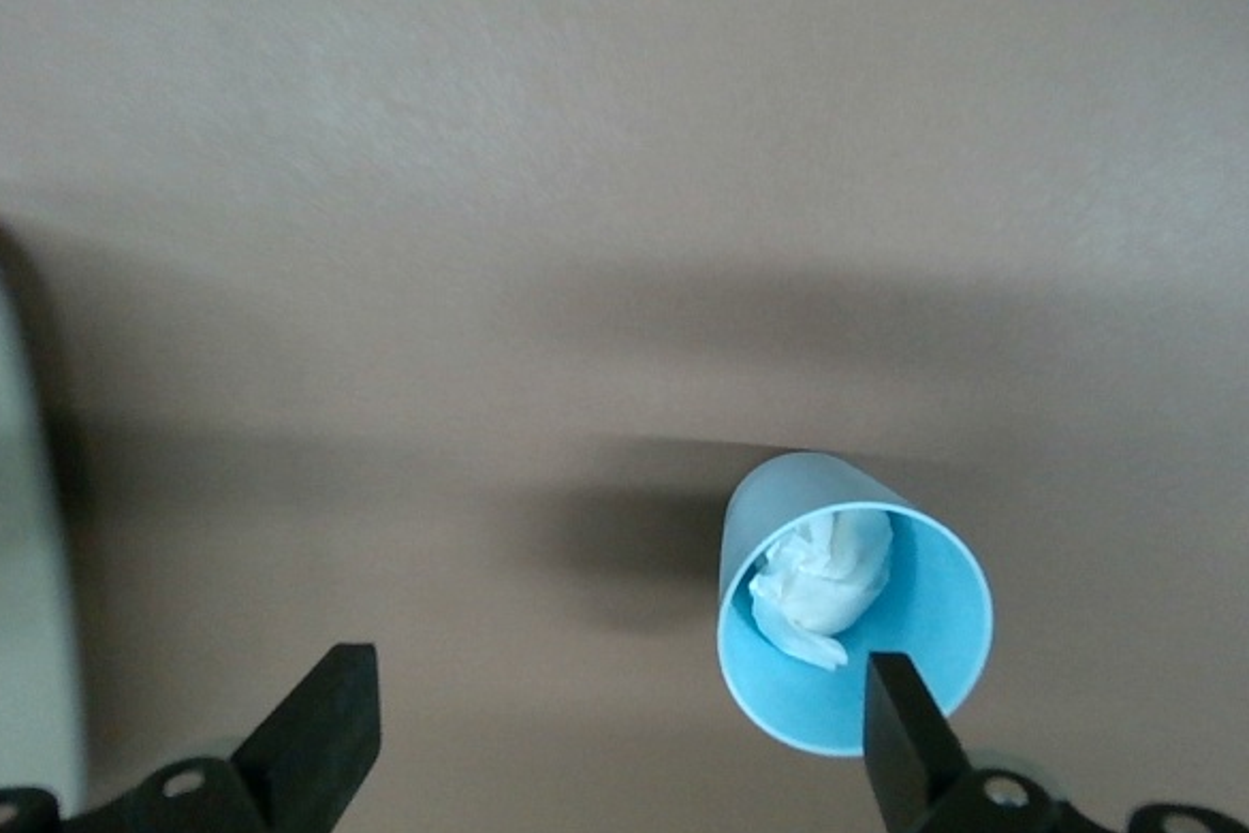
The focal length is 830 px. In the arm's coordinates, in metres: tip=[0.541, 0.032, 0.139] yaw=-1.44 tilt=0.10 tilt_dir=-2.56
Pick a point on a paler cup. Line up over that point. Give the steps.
Paler cup: pixel (925, 614)
Where the gripper would land: (630, 487)
Gap right in the picture ≈ 0.093 m
Gap up in the picture ≈ -0.029 m
Picture right, in the arm's axes = (cos(yaw), sin(yaw)) = (cos(-1.44), sin(-1.44)) = (0.130, -0.991)
Picture up, in the arm's axes = (-sin(yaw), cos(yaw)) = (0.991, 0.130)
Move = gap right × picture right + gap up × picture up = 0.093 × (0.130, -0.991) + (-0.029) × (0.991, 0.130) = (-0.017, -0.096) m
Goal = tip + move = (0.541, 0.032) + (-0.017, -0.096) = (0.524, -0.064) m
Distance to move = √((-0.017)² + (-0.096)²) = 0.097 m
Lined up before moving (within 0.02 m)? 0.097 ≥ 0.02, so no
